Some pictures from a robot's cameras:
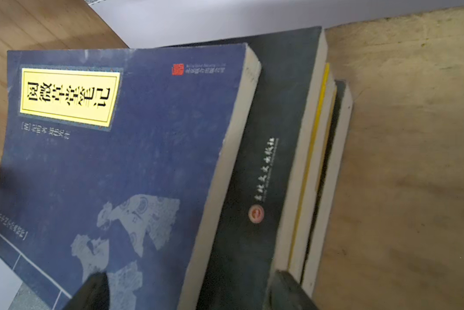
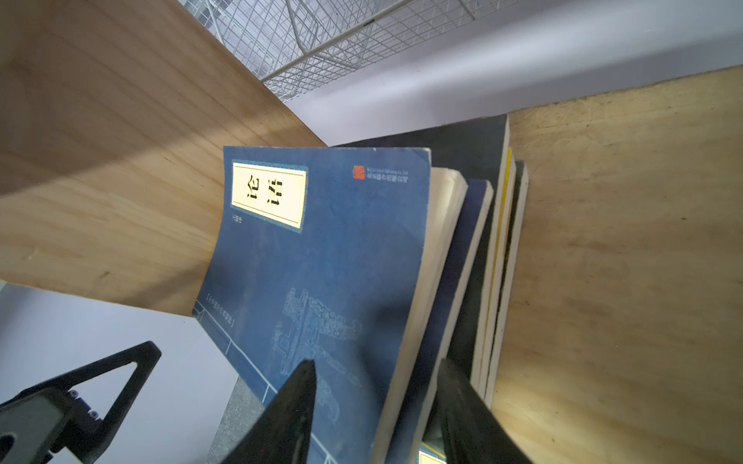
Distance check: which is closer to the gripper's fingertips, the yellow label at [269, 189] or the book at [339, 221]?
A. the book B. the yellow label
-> A
